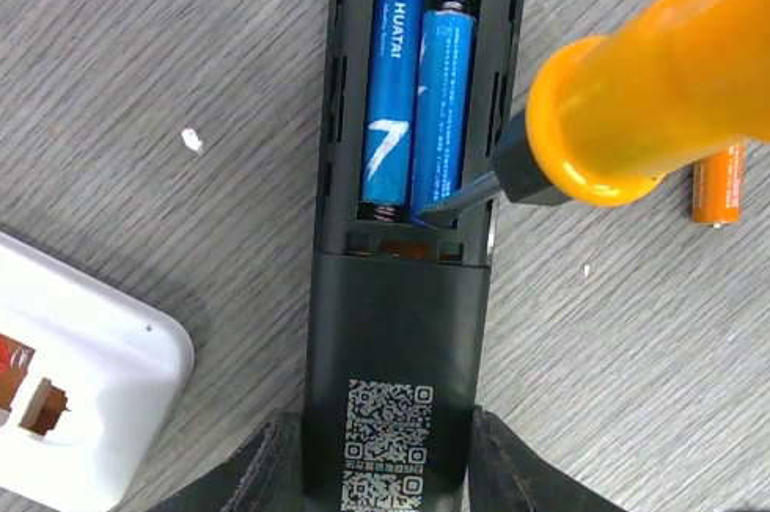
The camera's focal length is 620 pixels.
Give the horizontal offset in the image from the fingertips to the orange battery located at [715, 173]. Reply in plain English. Around 77 mm to the right.
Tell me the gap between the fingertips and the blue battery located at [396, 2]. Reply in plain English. roughly 91 mm
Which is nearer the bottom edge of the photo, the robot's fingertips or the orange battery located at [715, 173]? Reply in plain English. The robot's fingertips are nearer the bottom of the photo than the orange battery located at [715, 173].
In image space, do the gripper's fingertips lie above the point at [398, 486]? Yes.
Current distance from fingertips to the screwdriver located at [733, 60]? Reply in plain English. roughly 116 mm
